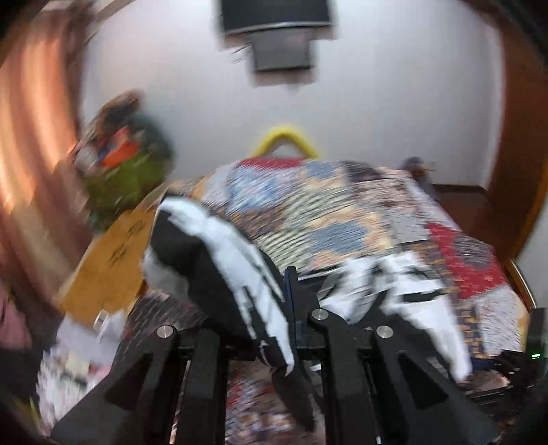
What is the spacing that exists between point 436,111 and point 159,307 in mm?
2013

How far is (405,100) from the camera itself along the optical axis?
1.144 metres

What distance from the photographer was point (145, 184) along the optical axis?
4.282 feet

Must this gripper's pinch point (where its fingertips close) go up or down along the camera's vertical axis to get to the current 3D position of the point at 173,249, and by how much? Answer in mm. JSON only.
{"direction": "up", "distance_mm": 25}

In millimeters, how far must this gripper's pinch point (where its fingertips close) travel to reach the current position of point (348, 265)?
249

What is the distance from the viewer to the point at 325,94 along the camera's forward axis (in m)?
1.208

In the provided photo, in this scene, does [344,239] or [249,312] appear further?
[344,239]

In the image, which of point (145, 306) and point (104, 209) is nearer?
point (145, 306)

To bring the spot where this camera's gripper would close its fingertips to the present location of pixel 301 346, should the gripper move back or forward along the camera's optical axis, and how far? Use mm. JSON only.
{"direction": "back", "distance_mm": 65}

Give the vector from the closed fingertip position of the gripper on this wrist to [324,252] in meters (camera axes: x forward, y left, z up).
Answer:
(0.268, -0.097, -0.026)

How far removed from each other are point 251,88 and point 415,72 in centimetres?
123.0

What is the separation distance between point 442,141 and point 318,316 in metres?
2.002

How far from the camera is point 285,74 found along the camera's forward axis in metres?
1.139

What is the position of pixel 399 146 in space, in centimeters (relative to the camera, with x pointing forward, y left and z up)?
(137.2, -98.4, 58.6)

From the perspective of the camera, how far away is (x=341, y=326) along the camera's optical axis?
0.231 feet

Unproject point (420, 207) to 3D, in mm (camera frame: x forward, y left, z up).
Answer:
(554, -462, 42)

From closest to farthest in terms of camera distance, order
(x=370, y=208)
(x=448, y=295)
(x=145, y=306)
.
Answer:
1. (x=448, y=295)
2. (x=145, y=306)
3. (x=370, y=208)

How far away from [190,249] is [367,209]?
19.14 inches

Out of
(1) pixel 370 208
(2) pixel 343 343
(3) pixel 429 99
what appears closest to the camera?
(2) pixel 343 343

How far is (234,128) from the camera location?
4.527 ft

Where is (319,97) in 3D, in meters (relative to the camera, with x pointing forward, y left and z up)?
(1.225, -0.304, 0.833)

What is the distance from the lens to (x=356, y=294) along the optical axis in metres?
0.290

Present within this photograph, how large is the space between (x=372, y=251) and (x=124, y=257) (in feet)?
2.272

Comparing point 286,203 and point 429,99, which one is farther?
point 429,99

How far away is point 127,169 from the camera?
3.722 ft

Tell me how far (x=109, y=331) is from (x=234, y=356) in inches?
19.30

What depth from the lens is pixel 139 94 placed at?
116.0 cm
